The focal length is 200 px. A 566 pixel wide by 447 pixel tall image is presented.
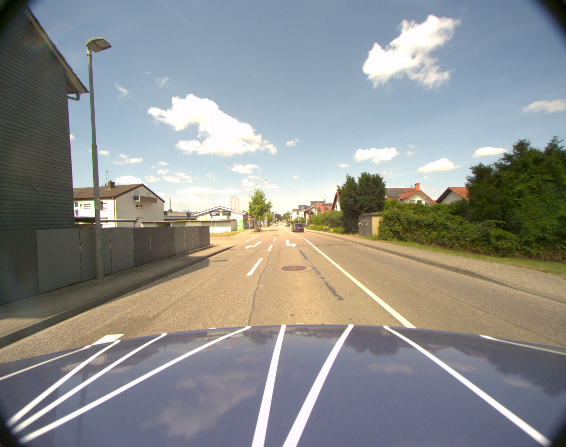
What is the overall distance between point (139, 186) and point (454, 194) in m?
63.6

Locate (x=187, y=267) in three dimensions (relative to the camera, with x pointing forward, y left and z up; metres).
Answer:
(7.91, 3.86, -1.68)

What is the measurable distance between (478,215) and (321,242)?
439 inches

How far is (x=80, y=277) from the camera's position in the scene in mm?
5268

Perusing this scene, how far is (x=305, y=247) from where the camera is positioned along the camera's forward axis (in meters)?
13.4

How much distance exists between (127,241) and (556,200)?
23018mm

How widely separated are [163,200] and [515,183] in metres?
55.9

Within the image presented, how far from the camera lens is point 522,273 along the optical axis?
5.56m

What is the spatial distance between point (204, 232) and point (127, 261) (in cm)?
655

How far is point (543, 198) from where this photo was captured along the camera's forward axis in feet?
40.8

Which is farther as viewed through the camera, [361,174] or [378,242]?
[361,174]

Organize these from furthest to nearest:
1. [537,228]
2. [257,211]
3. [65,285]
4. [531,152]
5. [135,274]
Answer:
1. [257,211]
2. [531,152]
3. [537,228]
4. [135,274]
5. [65,285]

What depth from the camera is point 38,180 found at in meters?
6.73

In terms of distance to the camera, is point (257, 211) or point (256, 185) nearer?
point (256, 185)

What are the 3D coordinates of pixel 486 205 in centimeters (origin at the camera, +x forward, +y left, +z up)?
(1368, -1391, 139)

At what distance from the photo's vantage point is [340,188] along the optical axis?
21.9m

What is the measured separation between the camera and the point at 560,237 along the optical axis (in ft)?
38.4

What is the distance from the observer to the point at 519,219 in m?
12.3

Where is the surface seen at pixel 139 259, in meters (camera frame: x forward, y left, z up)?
(7.37, 5.36, -1.26)

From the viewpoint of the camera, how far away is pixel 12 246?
13.1ft

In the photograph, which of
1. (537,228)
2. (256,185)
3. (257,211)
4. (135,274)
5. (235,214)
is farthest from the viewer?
(235,214)

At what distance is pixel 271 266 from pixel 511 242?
15047 mm
